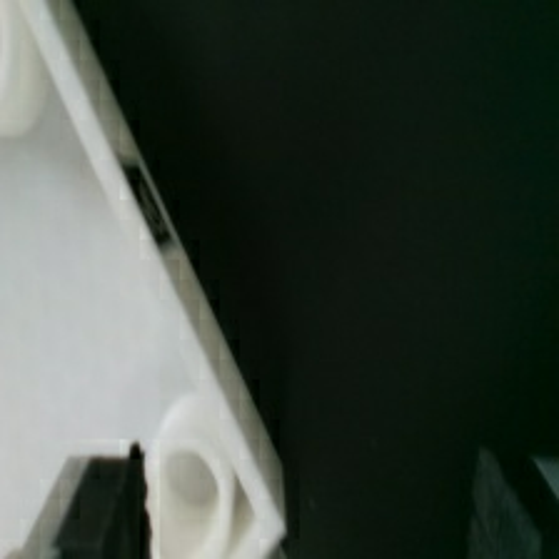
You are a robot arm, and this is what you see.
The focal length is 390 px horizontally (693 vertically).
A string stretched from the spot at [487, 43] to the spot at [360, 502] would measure 118 millimeters.
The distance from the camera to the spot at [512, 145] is 160 millimeters.
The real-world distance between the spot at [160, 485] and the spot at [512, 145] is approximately 161 millimeters.
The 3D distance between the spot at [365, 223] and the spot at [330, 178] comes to 18 millimeters.
